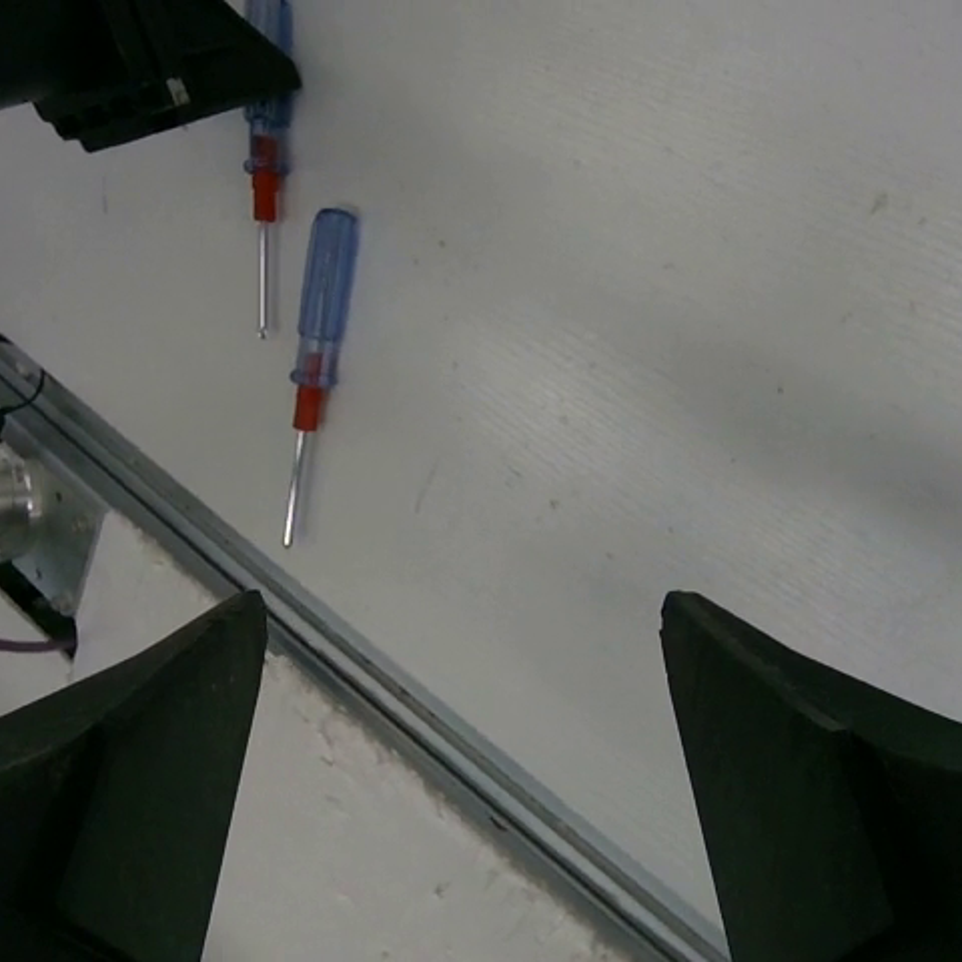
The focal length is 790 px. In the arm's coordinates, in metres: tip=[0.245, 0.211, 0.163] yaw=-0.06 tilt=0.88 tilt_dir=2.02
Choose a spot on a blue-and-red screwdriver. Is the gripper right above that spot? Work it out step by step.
Blue-and-red screwdriver: pixel (333, 235)
Where the gripper would land: (696, 503)
Error right in the image ≈ -0.157 m
Error up in the image ≈ 0.114 m
Image right, in the arm's axes = (cos(yaw), sin(yaw)) = (cos(-0.06), sin(-0.06)) = (0.998, -0.060)
Image up, in the arm's axes = (-sin(yaw), cos(yaw)) = (0.060, 0.998)
Move = error right × image right + error up × image up = -0.157 × (0.998, -0.060) + 0.114 × (0.060, 0.998) = (-0.150, 0.123) m
Goal = tip + move = (0.245, 0.211) + (-0.150, 0.123) = (0.095, 0.334) m
Distance to move = √((-0.150)² + 0.123²) = 0.194 m
Lined up (within 0.02 m)? 0.194 ≥ 0.02, so no
